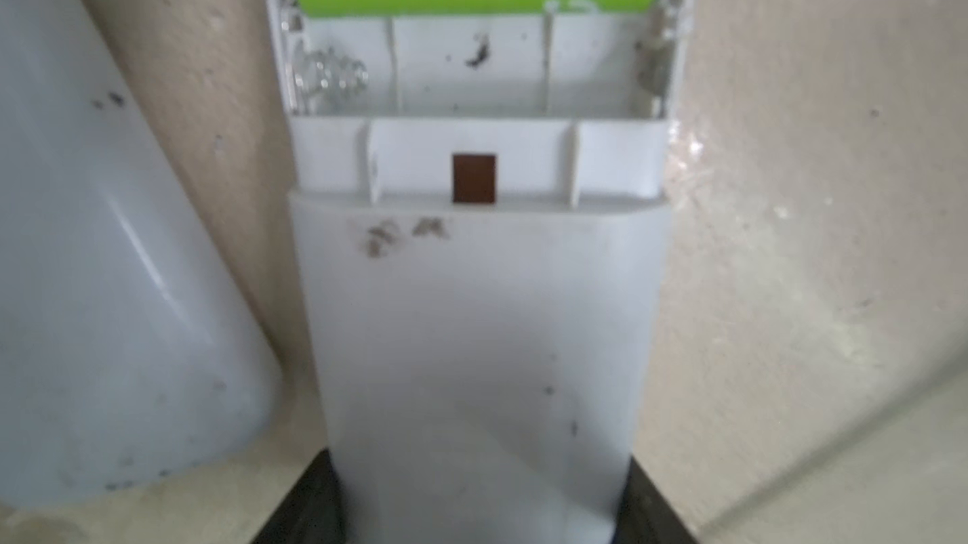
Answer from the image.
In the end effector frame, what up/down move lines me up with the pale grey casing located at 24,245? up 5.7 centimeters
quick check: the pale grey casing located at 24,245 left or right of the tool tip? left
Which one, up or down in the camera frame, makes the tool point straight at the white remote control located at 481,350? up
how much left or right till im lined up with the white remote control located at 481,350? right 0.2 centimeters
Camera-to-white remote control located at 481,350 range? 6.6 centimeters
